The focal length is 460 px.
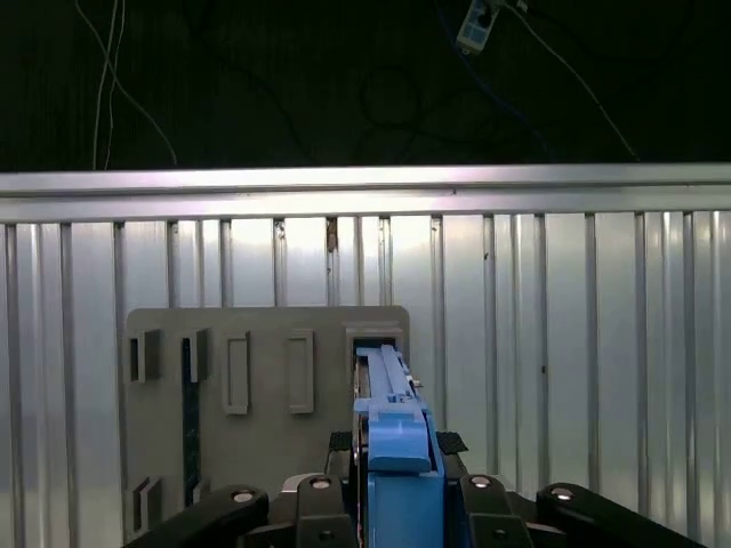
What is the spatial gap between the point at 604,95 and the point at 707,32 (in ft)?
1.058

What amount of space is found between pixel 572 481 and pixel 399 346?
0.582ft

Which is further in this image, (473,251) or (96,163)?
(96,163)

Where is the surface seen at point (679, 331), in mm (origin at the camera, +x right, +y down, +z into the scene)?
(247, 41, 350)

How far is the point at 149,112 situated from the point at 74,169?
0.241m

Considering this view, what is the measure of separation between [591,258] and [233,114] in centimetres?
103.4

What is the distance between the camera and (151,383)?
331 millimetres

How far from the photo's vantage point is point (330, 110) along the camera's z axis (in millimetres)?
1158

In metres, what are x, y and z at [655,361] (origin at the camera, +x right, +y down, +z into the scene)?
(0.227, 0.064, 0.349)

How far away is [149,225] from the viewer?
1.111 feet

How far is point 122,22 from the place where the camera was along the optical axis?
1150 millimetres

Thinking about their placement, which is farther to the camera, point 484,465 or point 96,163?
point 96,163

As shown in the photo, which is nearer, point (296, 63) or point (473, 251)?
point (473, 251)

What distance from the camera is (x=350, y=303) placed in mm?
343

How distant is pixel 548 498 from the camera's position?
0.352 feet

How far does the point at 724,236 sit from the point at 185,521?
418 millimetres

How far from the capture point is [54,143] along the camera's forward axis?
3.774 feet

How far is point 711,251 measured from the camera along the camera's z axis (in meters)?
0.351

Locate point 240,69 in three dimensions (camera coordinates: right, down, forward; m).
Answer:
(-0.313, -0.538, 1.153)

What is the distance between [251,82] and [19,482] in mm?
1047

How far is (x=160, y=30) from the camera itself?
115.0 centimetres
